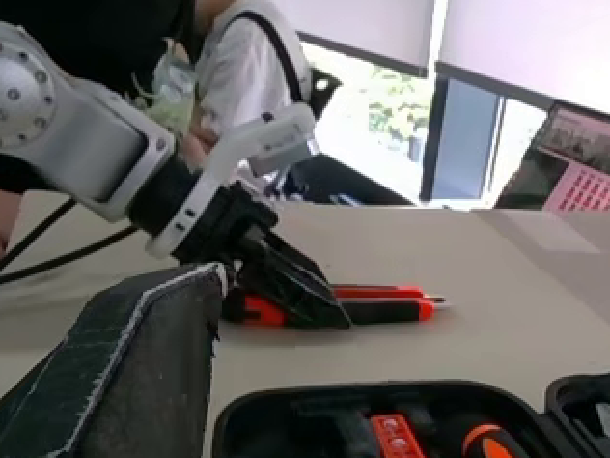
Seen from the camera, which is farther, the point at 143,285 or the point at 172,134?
the point at 172,134

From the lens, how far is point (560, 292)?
21.80 inches

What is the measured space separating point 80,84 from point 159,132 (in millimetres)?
46

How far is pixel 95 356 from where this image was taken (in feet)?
0.229

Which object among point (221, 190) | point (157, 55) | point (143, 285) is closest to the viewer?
point (143, 285)

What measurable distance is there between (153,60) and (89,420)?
3.119ft

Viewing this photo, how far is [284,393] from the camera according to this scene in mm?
343

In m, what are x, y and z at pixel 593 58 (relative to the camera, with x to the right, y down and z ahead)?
(0.475, -0.282, 1.221)

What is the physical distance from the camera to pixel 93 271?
508 mm

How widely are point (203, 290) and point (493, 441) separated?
0.831 feet

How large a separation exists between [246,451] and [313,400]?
0.041m

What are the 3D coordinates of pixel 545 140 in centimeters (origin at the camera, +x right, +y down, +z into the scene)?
(37.4, -14.0, 115.8)

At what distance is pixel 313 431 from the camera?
34.1cm

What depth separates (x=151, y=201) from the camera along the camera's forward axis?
0.429 metres

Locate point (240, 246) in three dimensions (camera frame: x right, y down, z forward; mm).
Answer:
(-35, 9, 439)

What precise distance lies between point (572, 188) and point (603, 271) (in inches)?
19.92

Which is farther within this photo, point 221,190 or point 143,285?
point 221,190

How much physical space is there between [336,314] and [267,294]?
4.3 cm

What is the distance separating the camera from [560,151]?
1.118 metres

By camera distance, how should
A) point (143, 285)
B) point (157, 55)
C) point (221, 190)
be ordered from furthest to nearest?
point (157, 55), point (221, 190), point (143, 285)

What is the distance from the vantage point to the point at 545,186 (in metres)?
1.144

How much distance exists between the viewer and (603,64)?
3.938 ft
